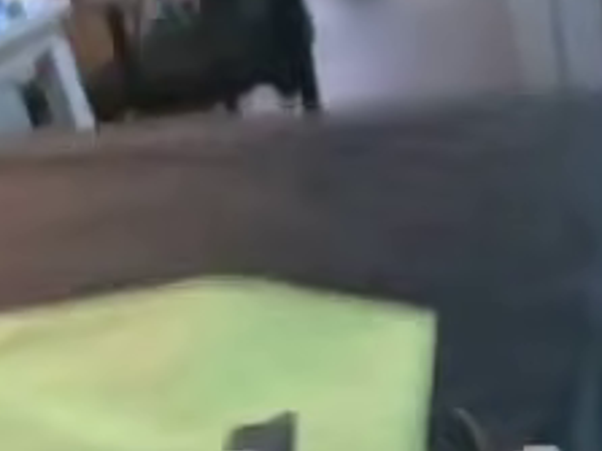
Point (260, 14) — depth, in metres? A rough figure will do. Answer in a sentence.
In this image, the depth of point (260, 14) is roughly 1.98 m.
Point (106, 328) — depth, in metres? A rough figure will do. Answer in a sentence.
In this image, the depth of point (106, 328) is roughly 0.32 m.
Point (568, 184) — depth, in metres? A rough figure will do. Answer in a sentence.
In this image, the depth of point (568, 184) is roughly 0.34 m.
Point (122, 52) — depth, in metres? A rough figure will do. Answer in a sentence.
In this image, the depth of point (122, 52) is roughly 1.97 m.
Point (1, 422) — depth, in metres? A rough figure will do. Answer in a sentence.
In this image, the depth of point (1, 422) is roughly 0.29 m.
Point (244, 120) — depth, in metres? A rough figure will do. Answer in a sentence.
In this image, the depth of point (244, 120) is roughly 0.50 m.
